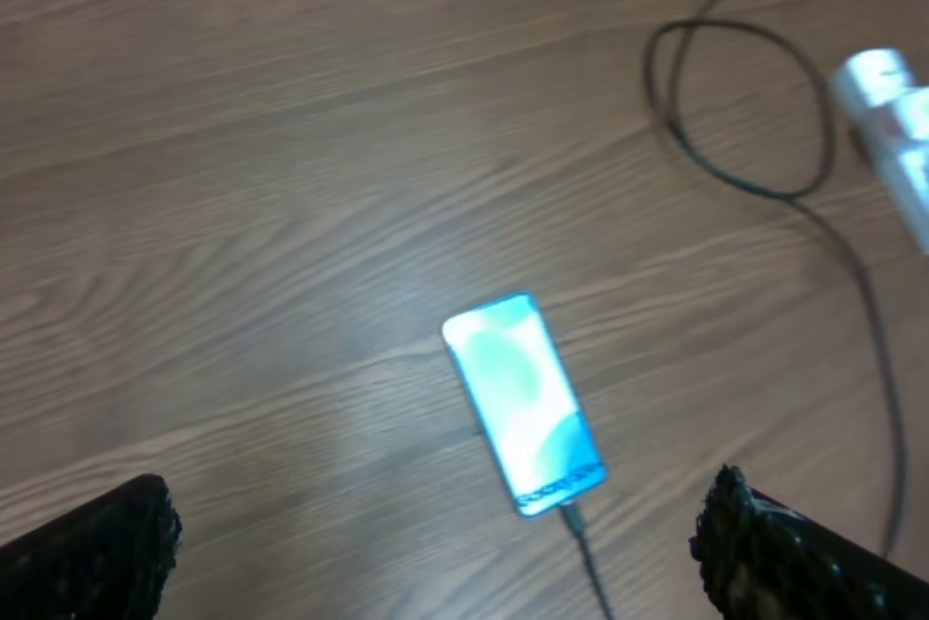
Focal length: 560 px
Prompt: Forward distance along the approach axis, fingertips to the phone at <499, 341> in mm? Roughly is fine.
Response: ~305 mm.

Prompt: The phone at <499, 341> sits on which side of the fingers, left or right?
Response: Right.

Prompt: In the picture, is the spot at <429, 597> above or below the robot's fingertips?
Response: Below.

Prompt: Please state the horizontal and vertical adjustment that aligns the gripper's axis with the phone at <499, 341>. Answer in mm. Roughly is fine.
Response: Right by 39 mm, then down by 138 mm.

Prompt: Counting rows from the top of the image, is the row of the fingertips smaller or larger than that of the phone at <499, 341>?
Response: Larger.

